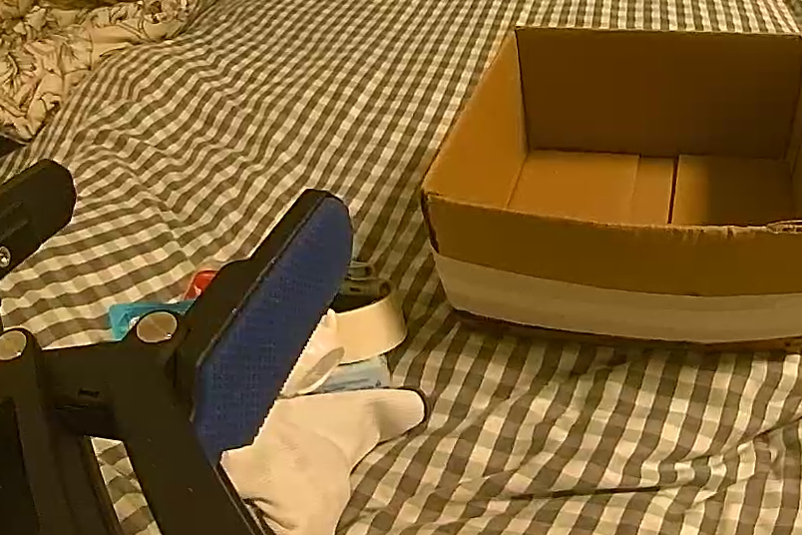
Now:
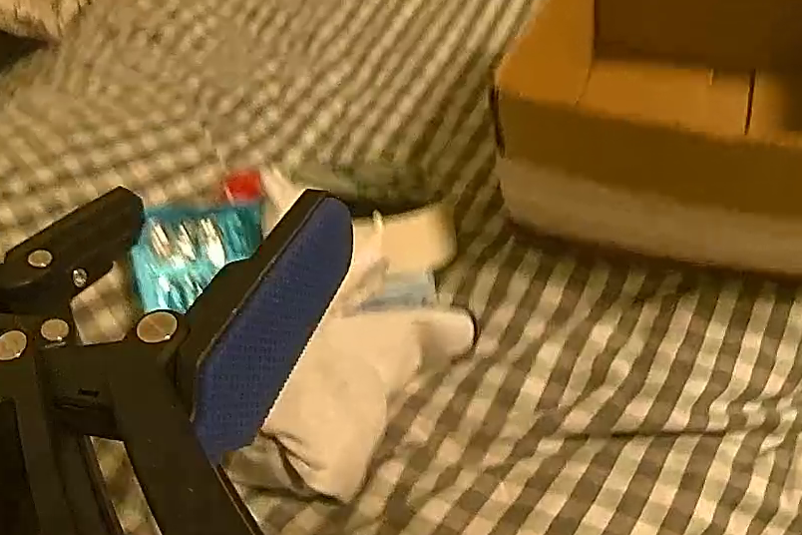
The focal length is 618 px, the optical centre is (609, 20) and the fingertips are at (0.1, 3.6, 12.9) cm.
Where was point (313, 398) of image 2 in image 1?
[281, 466]
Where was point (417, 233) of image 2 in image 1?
[368, 324]
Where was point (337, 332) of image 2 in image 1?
[298, 411]
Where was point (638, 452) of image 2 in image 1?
[576, 508]
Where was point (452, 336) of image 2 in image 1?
[404, 414]
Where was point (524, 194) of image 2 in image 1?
[461, 286]
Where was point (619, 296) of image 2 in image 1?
[556, 372]
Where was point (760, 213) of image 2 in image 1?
[673, 293]
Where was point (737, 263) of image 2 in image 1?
[661, 337]
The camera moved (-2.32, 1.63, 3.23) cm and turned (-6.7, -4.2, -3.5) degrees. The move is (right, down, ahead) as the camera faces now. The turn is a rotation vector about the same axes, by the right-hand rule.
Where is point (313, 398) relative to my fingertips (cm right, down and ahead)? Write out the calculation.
In image 1: (281, 466)
Lens distortion: too large to triangulate
Depth ≈ 18.5 cm
Right of the camera ≈ -11.4 cm
Down from the camera ≈ 14.6 cm
From the fingertips = (right, down, depth) − fingertips = (-11.4, 14.6, 18.5) − (0.1, 3.6, 12.9) = (-11.5, 11.0, 5.6) cm
Is that point where the fingertips would close? no
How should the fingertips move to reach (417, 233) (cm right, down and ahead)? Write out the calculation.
In image 1: (368, 324)
Lens distortion: too large to triangulate
Depth ≈ 28.0 cm
Right of the camera ≈ -9.4 cm
Down from the camera ≈ 10.5 cm
From the fingertips = (right, down, depth) − fingertips = (-9.4, 10.5, 28.0) − (0.1, 3.6, 12.9) = (-9.5, 6.9, 15.1) cm
Is that point where the fingertips would close? no
